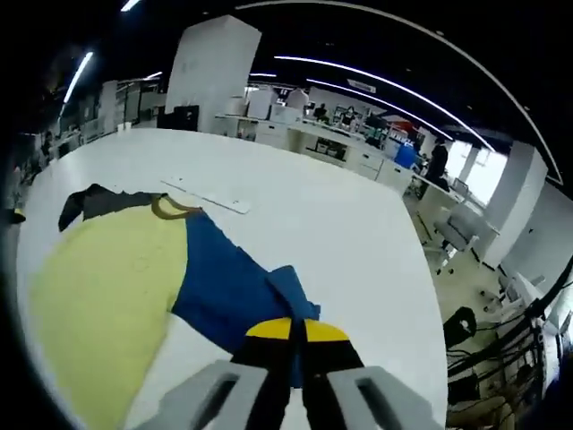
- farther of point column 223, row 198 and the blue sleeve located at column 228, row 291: point column 223, row 198
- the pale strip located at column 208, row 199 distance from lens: 15 inches
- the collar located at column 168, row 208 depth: 13 inches
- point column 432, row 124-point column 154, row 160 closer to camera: point column 154, row 160
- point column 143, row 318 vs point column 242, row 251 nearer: point column 143, row 318
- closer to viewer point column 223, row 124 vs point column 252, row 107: point column 252, row 107
